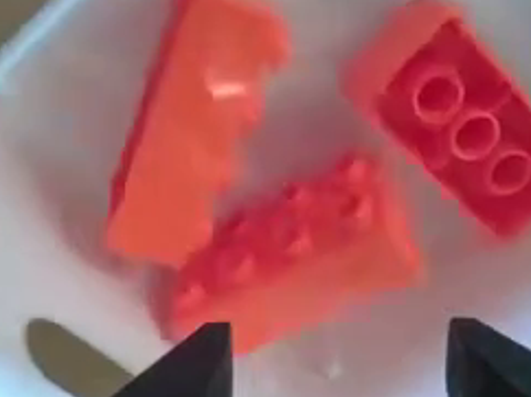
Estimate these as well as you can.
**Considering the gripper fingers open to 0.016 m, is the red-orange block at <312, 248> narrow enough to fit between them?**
No.

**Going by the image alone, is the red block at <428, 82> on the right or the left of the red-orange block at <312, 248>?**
right

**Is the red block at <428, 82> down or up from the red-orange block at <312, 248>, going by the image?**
up

